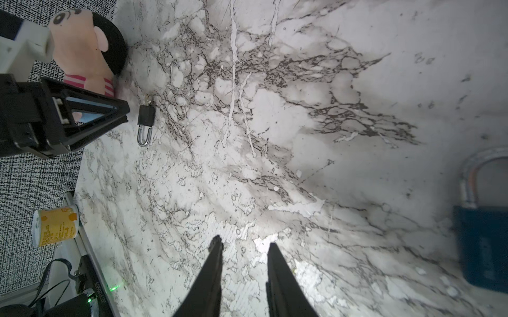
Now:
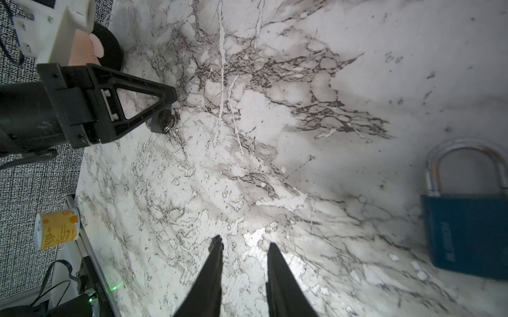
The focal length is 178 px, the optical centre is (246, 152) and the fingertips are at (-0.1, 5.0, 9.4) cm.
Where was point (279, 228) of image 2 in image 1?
[293, 234]
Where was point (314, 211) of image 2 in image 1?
[332, 218]
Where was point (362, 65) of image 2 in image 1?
[388, 66]
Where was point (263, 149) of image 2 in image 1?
[277, 151]
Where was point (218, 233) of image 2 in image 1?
[225, 236]
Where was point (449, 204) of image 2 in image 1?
[488, 217]
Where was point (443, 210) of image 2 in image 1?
[481, 224]
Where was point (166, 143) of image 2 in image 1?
[172, 142]
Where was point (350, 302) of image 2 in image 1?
[370, 315]
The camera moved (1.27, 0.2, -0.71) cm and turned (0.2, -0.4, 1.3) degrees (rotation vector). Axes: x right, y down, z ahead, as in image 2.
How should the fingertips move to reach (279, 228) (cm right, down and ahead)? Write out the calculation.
Same point in image 1: (293, 234)
Lens distortion: small
Corrected for the turn = (293, 234) rotated by (-0.2, 0.4, -1.3) degrees = (296, 234)
Disparity in x = 296 − 279 = 17 px
Pixels from centre = 296 − 246 = 50 px
Depth = (focal length × move right − pixels from centre × move ahead) ÷ disparity = (178 × 1.27 − 50 × (-0.71)) ÷ 17 = (226.06 − (-35.5)) ÷ 17 = 261.56 ÷ 17 = 15.4 cm
Right of the camera ≈ 2.9 cm
Down from the camera ≈ 6.2 cm
From the fingertips = (right, down, depth) − fingertips = (2.9, 6.2, 15.4) − (-0.1, 5.0, 9.4) = (3.0, 1.2, 6.0) cm
Between the fingers? no
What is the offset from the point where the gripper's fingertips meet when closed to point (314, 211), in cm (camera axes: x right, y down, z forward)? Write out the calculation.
Same point in image 1: (332, 218)
Lens distortion: small
Corrected for the turn = (332, 218) rotated by (-0.2, 0.4, -1.3) degrees = (335, 217)
Disparity in x = 335 − 314 = 21 px
Pixels from centre = 335 − 246 = 89 px
Depth = (focal length × move right − pixels from centre × move ahead) ÷ disparity = (178 × 1.27 − 89 × (-0.71)) ÷ 21 = (226.06 − (-63.19)) ÷ 21 = 289.25 ÷ 21 = 13.8 cm
Right of the camera ≈ 5.3 cm
Down from the camera ≈ 4.4 cm
From the fingertips = (right, down, depth) − fingertips = (5.3, 4.4, 13.8) − (-0.1, 5.0, 9.4) = (5.4, -0.6, 4.4) cm
Between the fingers? no
